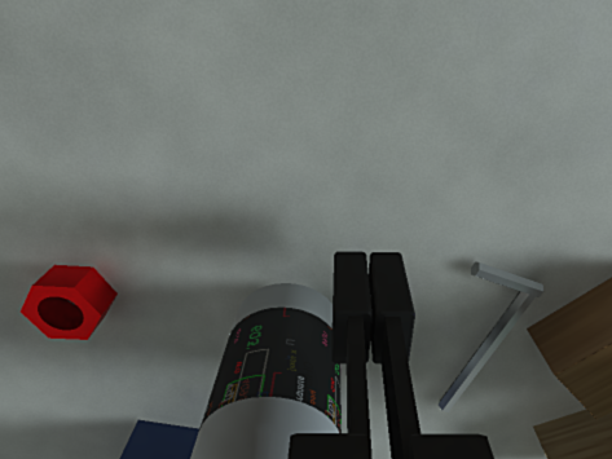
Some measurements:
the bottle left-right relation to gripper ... left
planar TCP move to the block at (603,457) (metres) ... right by 0.112, down by 0.106
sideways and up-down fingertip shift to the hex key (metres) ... right by 0.059, down by 0.045
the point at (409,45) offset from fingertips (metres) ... right by 0.013, up by 0.069, forward by 0.028
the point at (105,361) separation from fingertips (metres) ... 0.134
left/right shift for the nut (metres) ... left by 0.121
